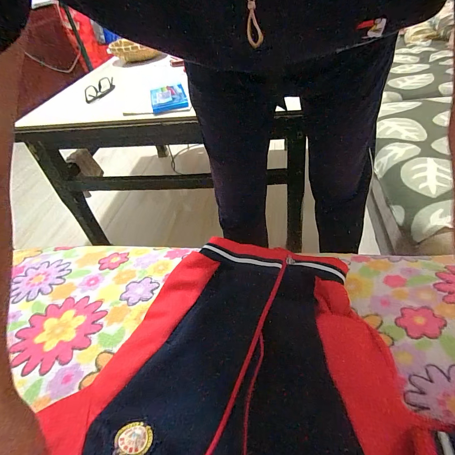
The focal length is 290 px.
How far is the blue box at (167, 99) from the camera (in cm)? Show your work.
Opposite edges: (150, 102), (186, 95)
Physical size ≈ 10.1 cm
Apparent size = √((186 - 150)² + (102 - 95)²) = 37 px
Distance from the camera = focal length × physical size / apparent size = 290 × 10.1 / 37 = 79.2 cm
